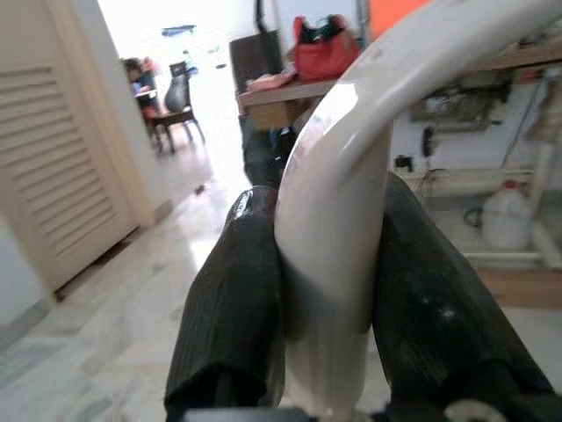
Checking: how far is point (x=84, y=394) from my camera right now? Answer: 99.0 cm
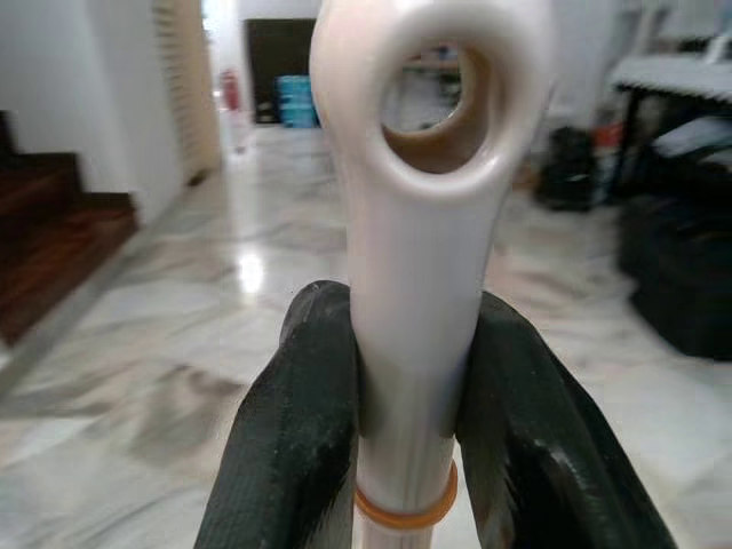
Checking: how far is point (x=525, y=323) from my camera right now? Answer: 7.8 cm
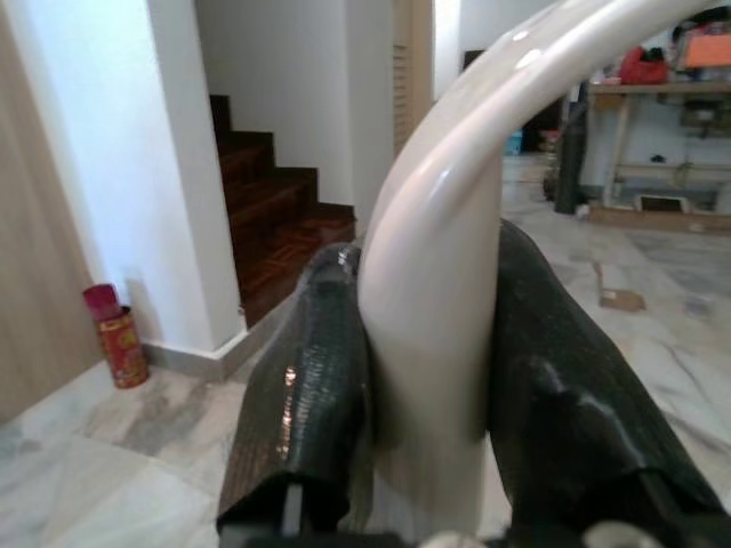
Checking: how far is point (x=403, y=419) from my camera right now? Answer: 6.9 cm
